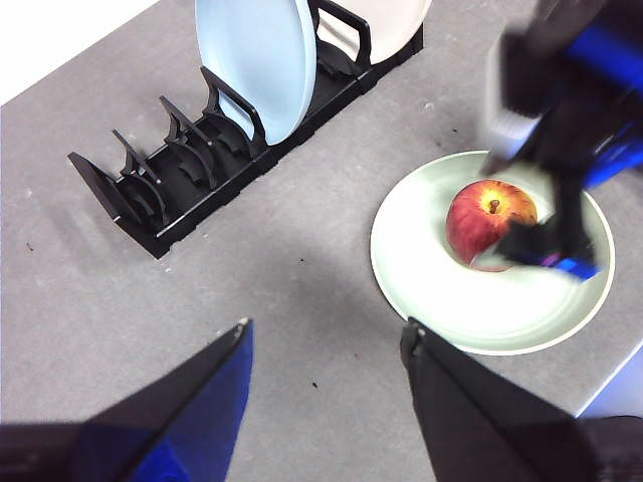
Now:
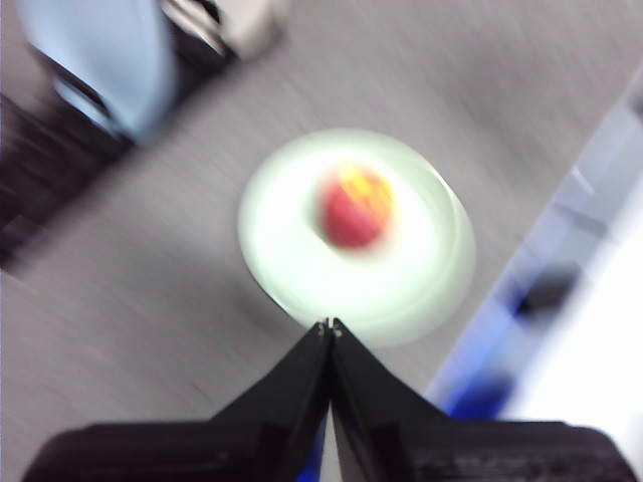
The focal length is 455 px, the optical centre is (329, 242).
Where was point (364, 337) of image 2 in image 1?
[488, 359]
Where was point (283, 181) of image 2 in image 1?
[411, 190]
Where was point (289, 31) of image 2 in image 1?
[426, 40]
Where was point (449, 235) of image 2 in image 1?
hidden
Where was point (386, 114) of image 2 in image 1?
hidden
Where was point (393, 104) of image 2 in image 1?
hidden
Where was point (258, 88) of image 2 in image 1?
[391, 98]
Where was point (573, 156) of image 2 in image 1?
out of view
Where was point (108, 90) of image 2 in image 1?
[254, 100]
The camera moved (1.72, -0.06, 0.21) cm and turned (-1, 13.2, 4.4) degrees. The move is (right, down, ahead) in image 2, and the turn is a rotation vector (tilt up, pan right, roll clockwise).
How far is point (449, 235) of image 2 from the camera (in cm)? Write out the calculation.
In image 1: hidden, so can't triangulate
Depth ≈ 44.2 cm
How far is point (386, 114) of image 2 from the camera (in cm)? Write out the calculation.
In image 1: hidden, so can't triangulate
Depth ≈ 51.2 cm
